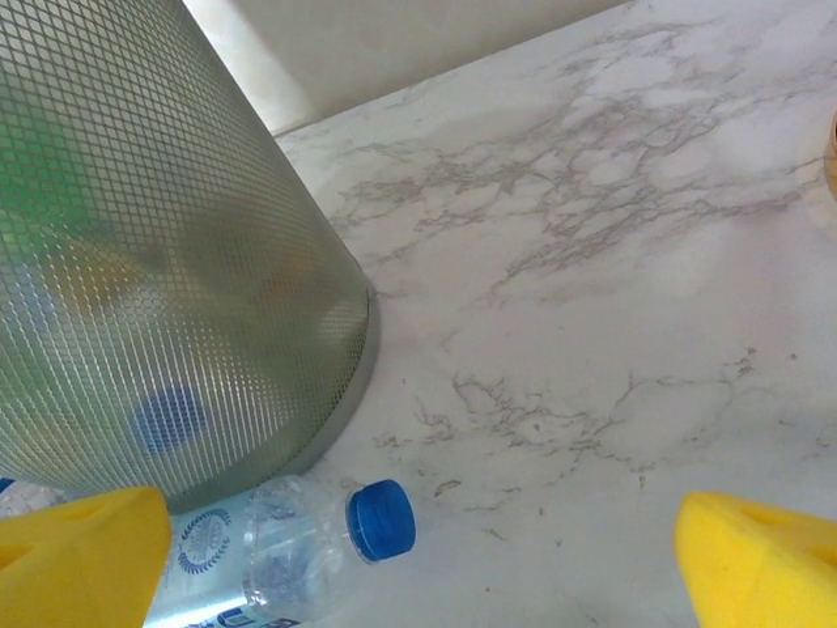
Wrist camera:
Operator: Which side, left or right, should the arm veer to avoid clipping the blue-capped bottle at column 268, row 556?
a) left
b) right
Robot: b
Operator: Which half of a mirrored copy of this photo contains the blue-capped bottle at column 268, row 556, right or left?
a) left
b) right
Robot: b
